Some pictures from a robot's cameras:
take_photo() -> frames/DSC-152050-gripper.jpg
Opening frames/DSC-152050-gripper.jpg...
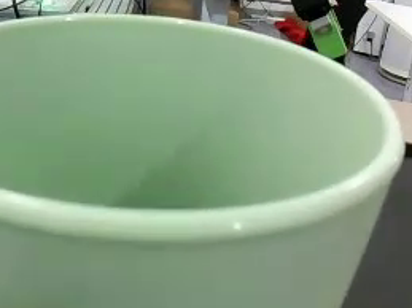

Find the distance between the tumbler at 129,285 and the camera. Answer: 5.8 cm
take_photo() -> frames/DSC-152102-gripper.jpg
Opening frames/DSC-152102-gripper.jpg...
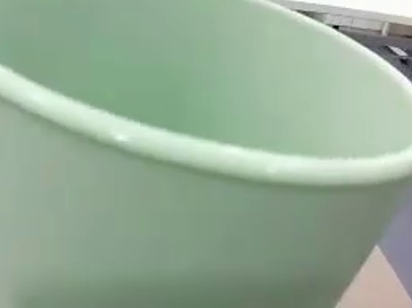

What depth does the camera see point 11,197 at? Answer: 5.9 cm
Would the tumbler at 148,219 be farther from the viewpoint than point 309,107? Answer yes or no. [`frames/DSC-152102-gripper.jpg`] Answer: No
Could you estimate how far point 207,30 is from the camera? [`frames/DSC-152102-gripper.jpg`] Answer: 12.0 cm
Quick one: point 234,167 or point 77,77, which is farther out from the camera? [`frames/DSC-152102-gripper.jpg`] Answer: Point 77,77
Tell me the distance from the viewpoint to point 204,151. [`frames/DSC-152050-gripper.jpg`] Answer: 12.7 cm
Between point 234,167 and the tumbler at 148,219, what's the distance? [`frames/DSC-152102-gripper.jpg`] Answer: 1.0 cm
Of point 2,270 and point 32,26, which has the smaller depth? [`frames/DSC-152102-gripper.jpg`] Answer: Point 2,270
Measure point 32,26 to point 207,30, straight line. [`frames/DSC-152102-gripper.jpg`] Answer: 3.7 cm
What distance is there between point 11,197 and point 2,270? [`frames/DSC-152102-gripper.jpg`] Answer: 1.2 cm
